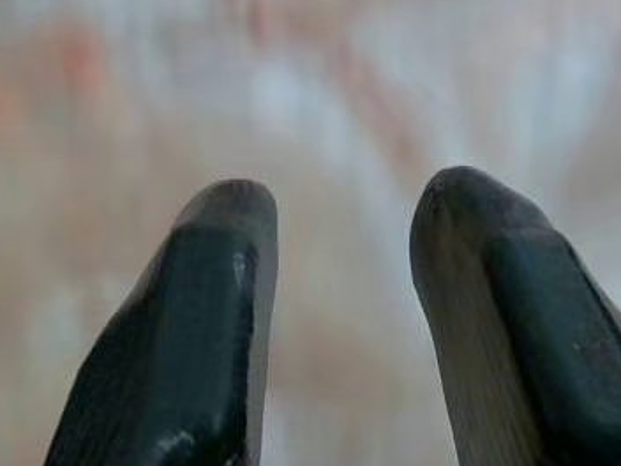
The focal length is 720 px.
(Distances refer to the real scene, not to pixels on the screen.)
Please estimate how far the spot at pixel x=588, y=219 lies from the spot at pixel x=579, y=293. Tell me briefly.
Roughly 10.6 inches in a straight line.
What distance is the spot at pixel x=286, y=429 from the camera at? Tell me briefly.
10.2 inches.
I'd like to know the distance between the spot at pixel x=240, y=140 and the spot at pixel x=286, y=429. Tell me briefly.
About 6.0 inches, straight-line.
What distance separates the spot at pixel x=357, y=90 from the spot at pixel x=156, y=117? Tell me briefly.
4.2 inches
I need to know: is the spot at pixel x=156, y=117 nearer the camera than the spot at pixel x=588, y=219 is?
no
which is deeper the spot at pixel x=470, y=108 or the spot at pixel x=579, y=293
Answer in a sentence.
That's the spot at pixel x=470, y=108.
